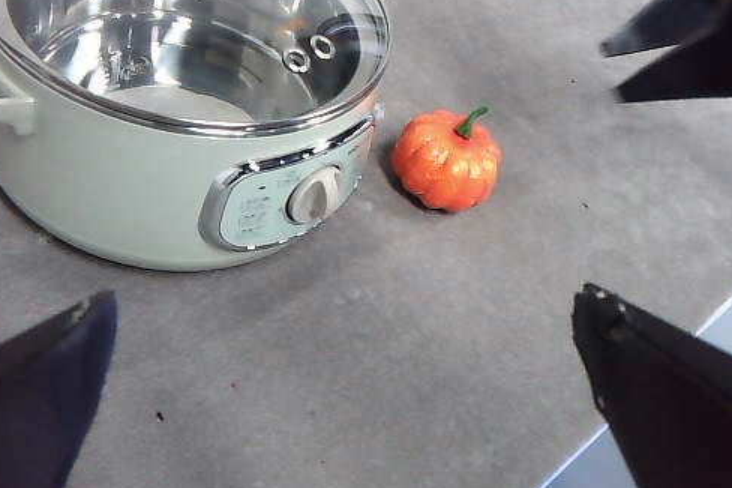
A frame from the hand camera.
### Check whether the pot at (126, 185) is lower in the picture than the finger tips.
No.

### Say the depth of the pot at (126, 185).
The depth is 35.5cm.

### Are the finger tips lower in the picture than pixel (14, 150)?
Yes.

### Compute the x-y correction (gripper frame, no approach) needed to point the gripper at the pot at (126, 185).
Move 11.5cm to the left and 5.9cm down.

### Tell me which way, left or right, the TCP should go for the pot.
Left, judging by the image.

